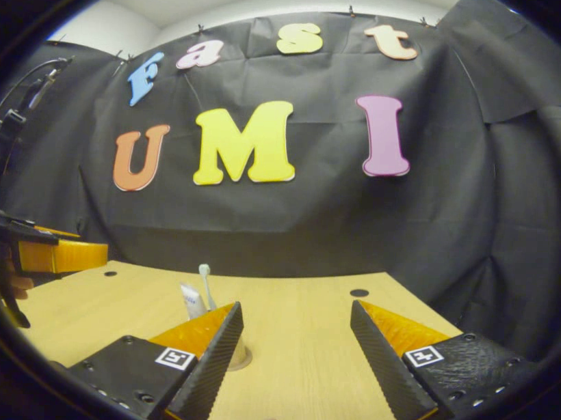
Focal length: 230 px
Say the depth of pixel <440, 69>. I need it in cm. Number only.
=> 51.7
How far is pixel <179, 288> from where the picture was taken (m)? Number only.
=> 0.605
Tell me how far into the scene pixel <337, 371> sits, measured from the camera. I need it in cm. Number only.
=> 25.6
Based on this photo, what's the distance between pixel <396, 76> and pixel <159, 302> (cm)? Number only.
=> 114.8
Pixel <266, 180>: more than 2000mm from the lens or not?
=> no
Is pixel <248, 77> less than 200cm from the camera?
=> yes
